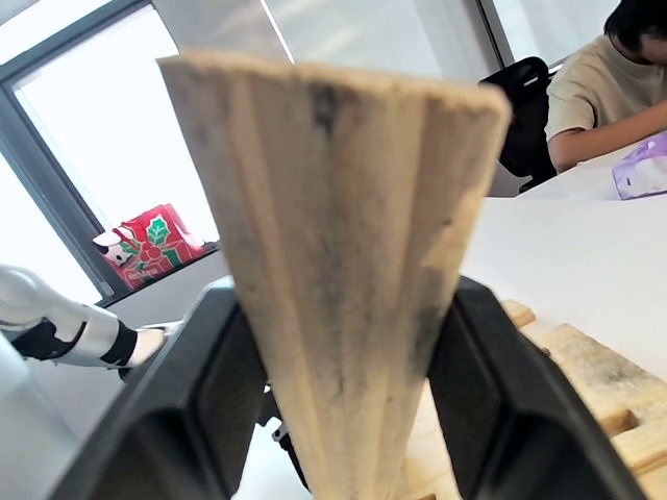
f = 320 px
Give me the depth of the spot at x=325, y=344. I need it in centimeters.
It's 6.7cm away.
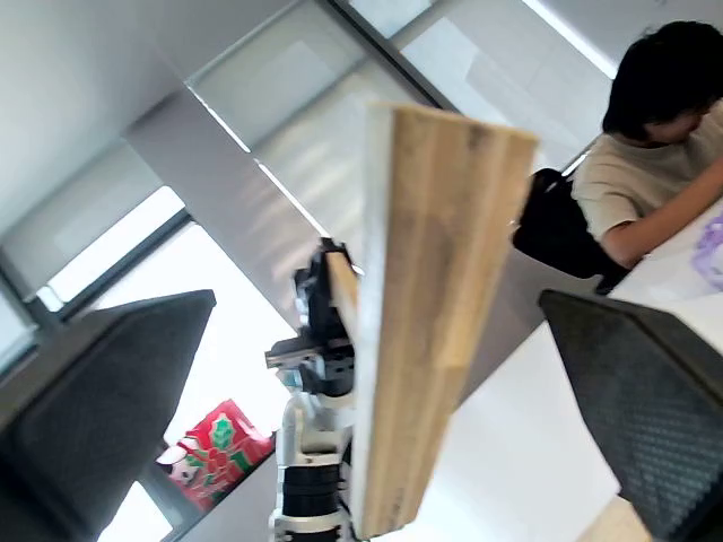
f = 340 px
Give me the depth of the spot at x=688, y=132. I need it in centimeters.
It's 82.5cm away.
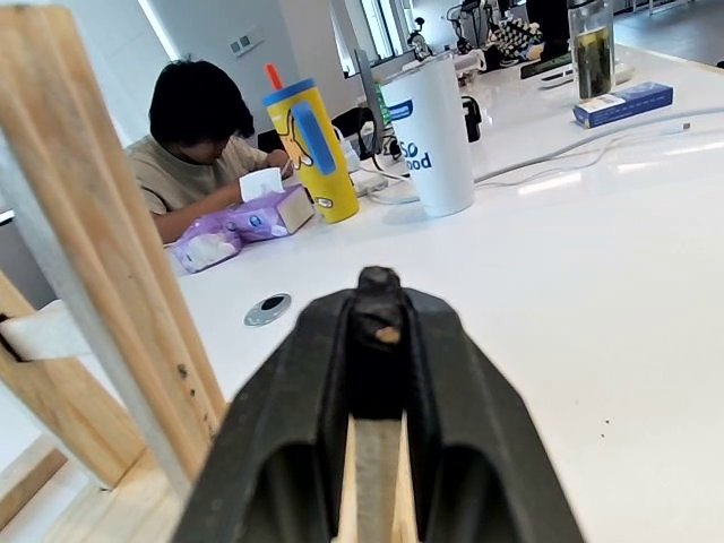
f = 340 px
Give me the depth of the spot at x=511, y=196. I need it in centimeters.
It's 41.4cm away.
